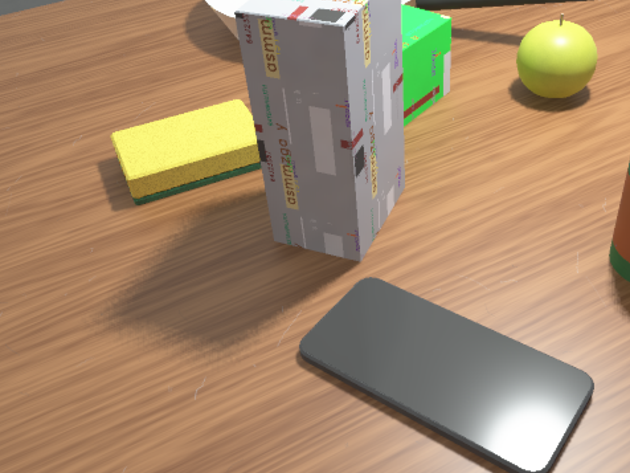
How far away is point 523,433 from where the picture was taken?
37.3 cm

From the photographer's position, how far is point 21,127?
67.3 cm

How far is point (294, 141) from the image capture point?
1.483ft

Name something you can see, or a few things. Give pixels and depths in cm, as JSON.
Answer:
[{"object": "phone", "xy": [451, 375], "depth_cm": 40.6}, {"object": "sponge", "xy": [187, 151], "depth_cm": 57.0}]

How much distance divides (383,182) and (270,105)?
104mm

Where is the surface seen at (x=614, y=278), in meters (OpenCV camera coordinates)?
(0.194, 0.028, 0.460)

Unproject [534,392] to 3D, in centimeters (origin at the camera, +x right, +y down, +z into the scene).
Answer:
(12.0, 8.5, 39.1)

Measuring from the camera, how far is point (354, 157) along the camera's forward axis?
1.446ft

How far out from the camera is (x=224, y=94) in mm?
688

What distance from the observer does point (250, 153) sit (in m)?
0.577

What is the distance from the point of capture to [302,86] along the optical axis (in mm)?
423

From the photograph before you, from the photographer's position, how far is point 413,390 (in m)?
0.401
